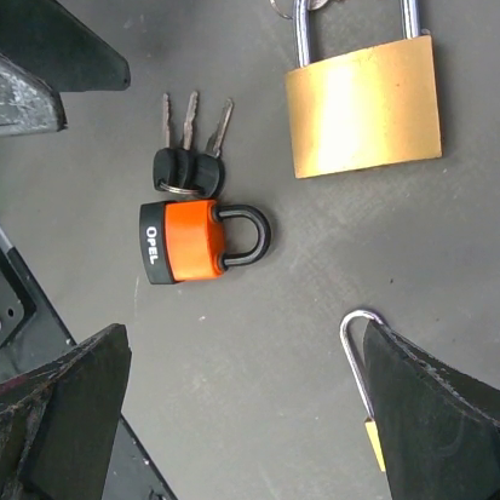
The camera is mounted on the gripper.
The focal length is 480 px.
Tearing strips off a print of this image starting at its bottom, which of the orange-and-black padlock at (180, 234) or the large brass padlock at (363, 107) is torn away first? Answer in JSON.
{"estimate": "the orange-and-black padlock"}
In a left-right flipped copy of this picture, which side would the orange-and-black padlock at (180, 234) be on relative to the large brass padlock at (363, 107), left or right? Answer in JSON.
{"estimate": "right"}
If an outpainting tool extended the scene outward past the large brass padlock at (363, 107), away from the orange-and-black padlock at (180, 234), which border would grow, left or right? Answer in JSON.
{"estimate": "right"}
